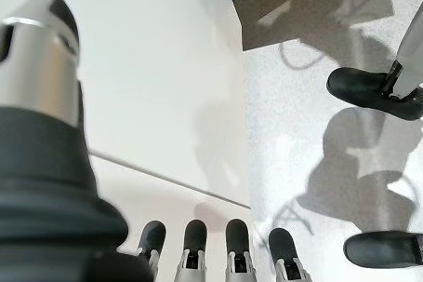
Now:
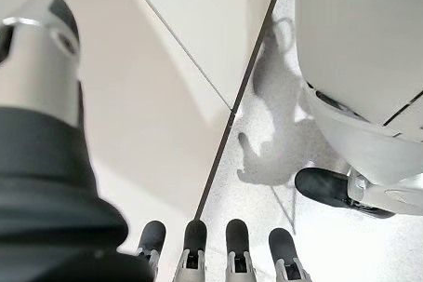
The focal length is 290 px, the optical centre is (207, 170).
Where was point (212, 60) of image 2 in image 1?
[226, 177]
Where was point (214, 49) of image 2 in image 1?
[224, 167]
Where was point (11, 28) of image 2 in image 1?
on the gripper
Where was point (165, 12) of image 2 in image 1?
[183, 170]
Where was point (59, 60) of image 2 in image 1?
on the gripper
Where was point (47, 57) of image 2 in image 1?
on the gripper
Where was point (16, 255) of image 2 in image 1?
on the gripper
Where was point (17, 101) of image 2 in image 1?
on the gripper
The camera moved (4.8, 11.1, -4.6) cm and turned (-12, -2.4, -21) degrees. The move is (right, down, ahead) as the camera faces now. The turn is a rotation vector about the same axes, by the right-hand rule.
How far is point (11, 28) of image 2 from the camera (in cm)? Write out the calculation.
Match in image 1: it moves with the camera, so can't triangulate
Estimated depth ≈ 6.6 cm
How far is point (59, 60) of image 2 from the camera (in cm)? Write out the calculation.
Match in image 1: it moves with the camera, so can't triangulate
Estimated depth ≈ 7.0 cm
